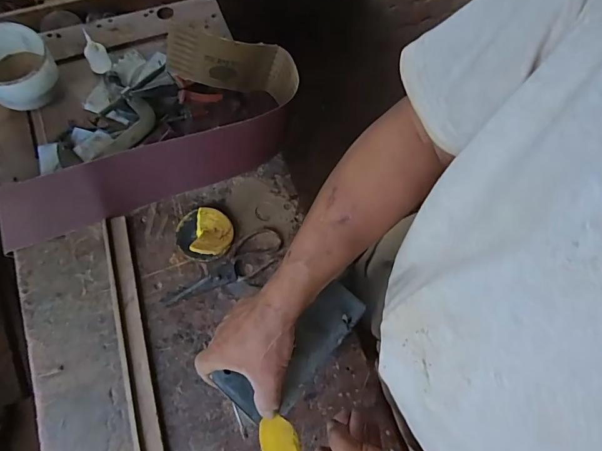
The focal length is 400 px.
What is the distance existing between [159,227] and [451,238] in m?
0.500

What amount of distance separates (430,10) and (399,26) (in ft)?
0.535

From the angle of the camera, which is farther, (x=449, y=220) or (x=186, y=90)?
(x=186, y=90)

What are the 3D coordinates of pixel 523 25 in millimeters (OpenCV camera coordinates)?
(135, -122, 248)

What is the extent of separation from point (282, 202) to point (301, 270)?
31.4 centimetres

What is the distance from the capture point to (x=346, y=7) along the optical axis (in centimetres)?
172.9

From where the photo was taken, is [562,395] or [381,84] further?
[381,84]

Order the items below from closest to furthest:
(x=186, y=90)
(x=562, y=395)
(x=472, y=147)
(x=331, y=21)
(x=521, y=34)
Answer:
1. (x=562, y=395)
2. (x=521, y=34)
3. (x=472, y=147)
4. (x=186, y=90)
5. (x=331, y=21)

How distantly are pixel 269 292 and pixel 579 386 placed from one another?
0.846ft

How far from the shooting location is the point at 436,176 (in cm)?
37.6

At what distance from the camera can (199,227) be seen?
2.153 feet

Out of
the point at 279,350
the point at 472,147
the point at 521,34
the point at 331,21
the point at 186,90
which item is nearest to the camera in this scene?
the point at 521,34

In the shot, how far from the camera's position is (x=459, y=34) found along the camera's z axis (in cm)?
28.9

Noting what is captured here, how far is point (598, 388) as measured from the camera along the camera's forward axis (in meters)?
0.202

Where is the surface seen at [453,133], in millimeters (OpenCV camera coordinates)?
(124, -75, 331)

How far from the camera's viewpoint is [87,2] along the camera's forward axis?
2.735 ft

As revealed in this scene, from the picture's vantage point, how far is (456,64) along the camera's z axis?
11.81 inches

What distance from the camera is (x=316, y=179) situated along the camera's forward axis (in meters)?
1.491

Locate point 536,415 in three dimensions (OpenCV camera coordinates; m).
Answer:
(0.136, 0.110, 0.244)

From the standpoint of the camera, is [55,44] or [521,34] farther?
[55,44]

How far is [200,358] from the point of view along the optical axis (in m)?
0.444

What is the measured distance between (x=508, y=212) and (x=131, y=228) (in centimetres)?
57.0

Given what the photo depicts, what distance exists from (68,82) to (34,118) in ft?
0.304
